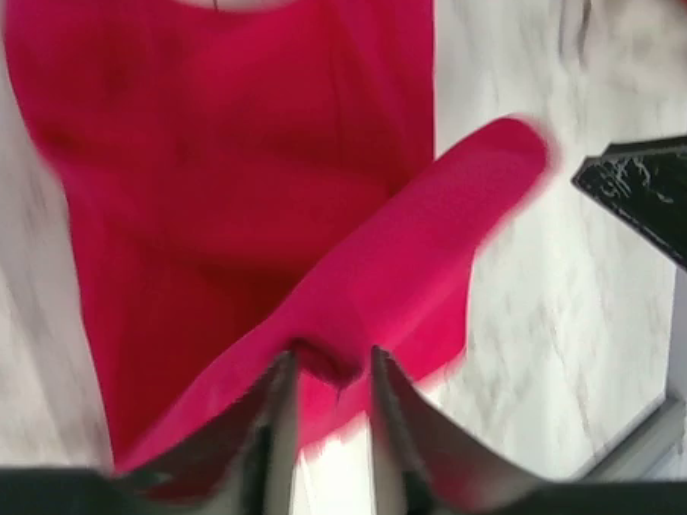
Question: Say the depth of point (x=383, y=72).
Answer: About 33.4 cm

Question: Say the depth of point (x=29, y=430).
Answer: About 25.7 cm

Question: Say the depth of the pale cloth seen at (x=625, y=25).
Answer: About 44.3 cm

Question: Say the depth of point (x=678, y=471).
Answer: About 80.7 cm

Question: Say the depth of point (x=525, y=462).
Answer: About 7.6 cm

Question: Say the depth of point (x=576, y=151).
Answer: About 49.0 cm

